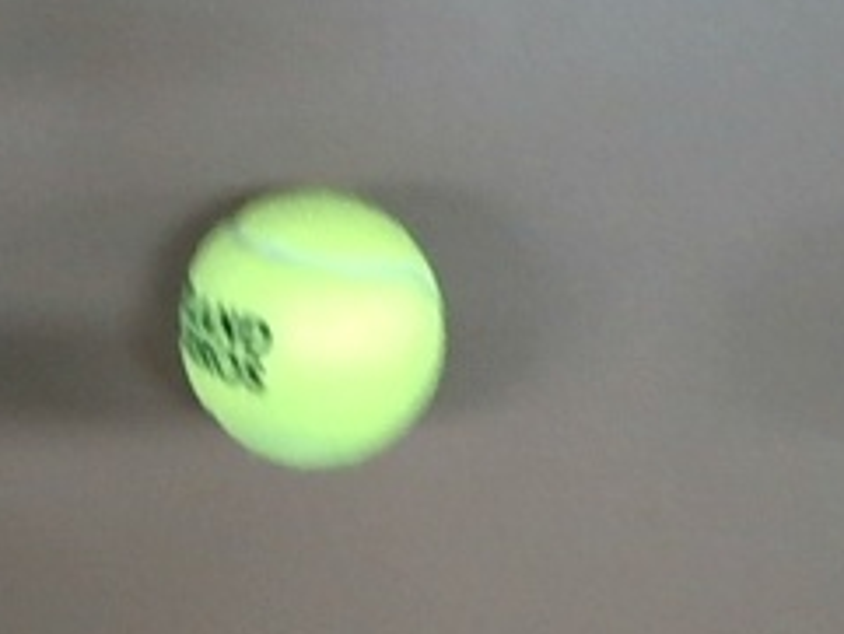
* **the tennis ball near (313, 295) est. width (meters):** 0.064
